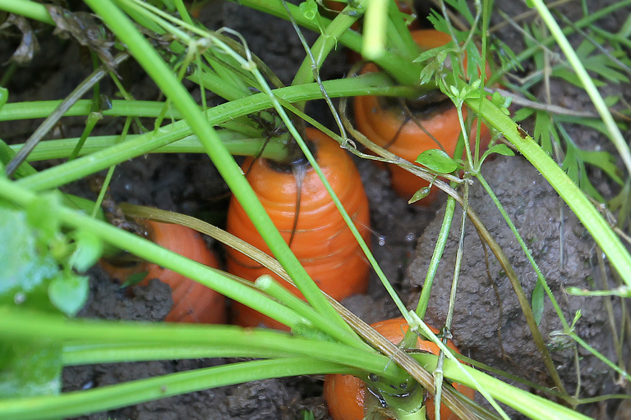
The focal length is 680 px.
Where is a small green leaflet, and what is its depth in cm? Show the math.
Location: (537, 301)
Opposite edges: (537, 324), (538, 279)
Span in the image = sqrt((538 - 537)^2 + (324 - 279)^2) = 45 px
Actual span: about 1.3 cm
Depth = focal length * actual span / span in the image = 680 * 1.3 / 45 = 19.6 cm
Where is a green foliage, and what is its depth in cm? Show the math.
Location: (437, 161)
Opposite edges: (418, 155), (457, 167)
Span in the image = sqrt((457 - 418)^2 + (167 - 155)^2) = 41 px
Actual span: about 1.0 cm
Depth = focal length * actual span / span in the image = 680 * 1.0 / 41 = 16.6 cm
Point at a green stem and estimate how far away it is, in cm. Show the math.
Location: (213, 119)
Opposite edges: (19, 181), (410, 89)
Span in the image = sqrt((410 - 19)^2 + (181 - 89)^2) = 402 px
Actual span: about 9.5 cm
Depth = focal length * actual span / span in the image = 680 * 9.5 / 402 = 16.1 cm
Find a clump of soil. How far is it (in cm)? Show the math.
Location: (495, 293)
Opposite edges: (472, 186), (581, 396)
Span in the image = sqrt((581 - 472)^2 + (396 - 186)^2) = 237 px
Actual span: about 6.8 cm
Depth = focal length * actual span / span in the image = 680 * 6.8 / 237 = 19.5 cm
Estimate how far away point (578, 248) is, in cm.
20.0
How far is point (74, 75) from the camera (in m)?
0.246
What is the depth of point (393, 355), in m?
0.166
